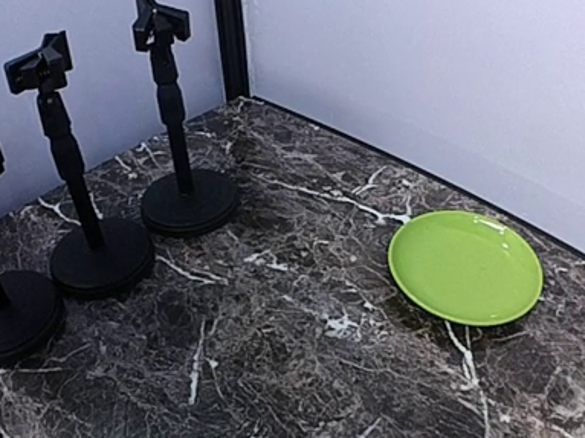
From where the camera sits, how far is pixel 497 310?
1.436 ft

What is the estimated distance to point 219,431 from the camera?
36.2cm

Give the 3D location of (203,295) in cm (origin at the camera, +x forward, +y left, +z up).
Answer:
(47.0, 8.1, -7.0)

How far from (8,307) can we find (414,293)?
37.3 cm

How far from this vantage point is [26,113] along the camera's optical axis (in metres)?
0.591

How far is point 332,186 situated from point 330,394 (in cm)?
27.1

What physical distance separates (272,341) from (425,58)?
363mm

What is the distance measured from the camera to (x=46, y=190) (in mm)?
649

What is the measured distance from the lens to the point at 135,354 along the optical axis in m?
0.416

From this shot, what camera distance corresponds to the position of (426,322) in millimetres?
441

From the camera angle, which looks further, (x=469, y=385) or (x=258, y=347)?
(x=258, y=347)

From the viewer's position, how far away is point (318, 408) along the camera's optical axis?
1.240 feet

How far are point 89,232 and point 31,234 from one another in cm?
11.9

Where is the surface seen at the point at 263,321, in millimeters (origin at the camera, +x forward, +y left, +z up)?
(445, 25, -88)

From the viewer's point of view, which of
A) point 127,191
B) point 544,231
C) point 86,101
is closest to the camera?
point 544,231

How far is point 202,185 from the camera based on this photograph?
57.7 cm

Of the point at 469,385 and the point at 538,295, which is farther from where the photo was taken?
the point at 538,295

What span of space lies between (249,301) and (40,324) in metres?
0.191

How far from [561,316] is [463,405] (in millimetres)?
144

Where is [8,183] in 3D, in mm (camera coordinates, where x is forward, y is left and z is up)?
(606, 364, 50)

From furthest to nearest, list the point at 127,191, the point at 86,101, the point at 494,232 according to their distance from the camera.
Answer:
the point at 86,101
the point at 127,191
the point at 494,232

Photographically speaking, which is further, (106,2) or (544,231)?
(106,2)

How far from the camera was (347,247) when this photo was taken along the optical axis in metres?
0.516
